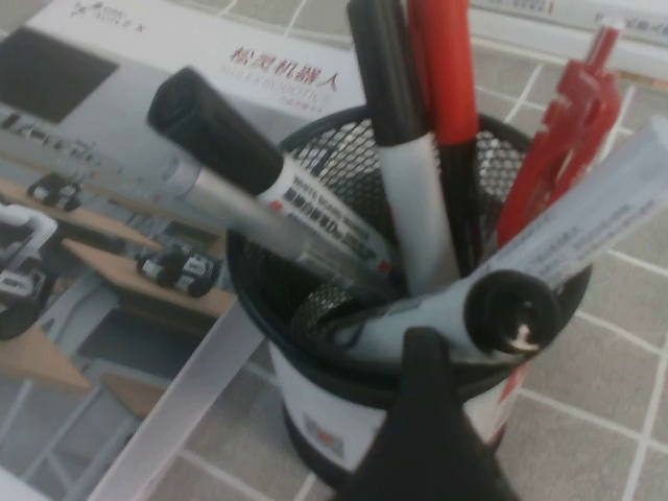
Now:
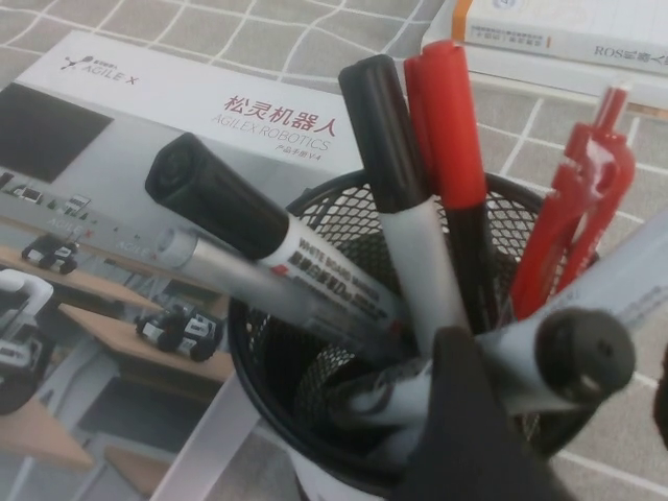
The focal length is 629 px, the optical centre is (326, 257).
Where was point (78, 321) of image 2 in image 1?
[80, 256]
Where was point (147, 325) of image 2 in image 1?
[147, 262]
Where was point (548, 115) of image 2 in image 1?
[548, 80]
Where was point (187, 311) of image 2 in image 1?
[186, 250]
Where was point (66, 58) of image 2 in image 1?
[76, 4]
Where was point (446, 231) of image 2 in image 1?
[439, 171]
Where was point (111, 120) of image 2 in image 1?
[117, 66]
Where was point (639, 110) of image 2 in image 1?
[634, 79]
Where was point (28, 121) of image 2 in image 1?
[35, 64]
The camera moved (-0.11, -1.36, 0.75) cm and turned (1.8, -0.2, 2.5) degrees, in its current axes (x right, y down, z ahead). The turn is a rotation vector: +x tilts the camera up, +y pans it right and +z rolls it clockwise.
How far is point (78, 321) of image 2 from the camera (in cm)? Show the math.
Same point in image 1: (80, 256)
Lens distortion: small
With the camera's turn undone = (80, 256) rotated by (-1.8, 0.2, -2.5) degrees = (83, 286)
Parallax in y = 286 - 321 = -35 px
Pixels from centre = 286 - 257 = 29 px
Depth = (focal length * move down - pixels from centre * move ahead) / parallax = (629 * (-1.36) - 29 * 0.75) / (-35) = (-855.44 - 21.75) / (-35) = -877.19 / (-35) = 25.1 cm
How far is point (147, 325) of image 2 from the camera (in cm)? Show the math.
Same point in image 1: (147, 262)
Lens distortion: small
With the camera's turn undone = (147, 262) rotated by (-1.8, 0.2, -2.5) degrees = (150, 290)
Parallax in y = 290 - 325 = -35 px
Pixels from centre = 290 - 257 = 33 px
Depth = (focal length * move down - pixels from centre * move ahead) / parallax = (629 * (-1.36) - 33 * 0.75) / (-35) = (-855.44 - 24.75) / (-35) = -880.19 / (-35) = 25.1 cm
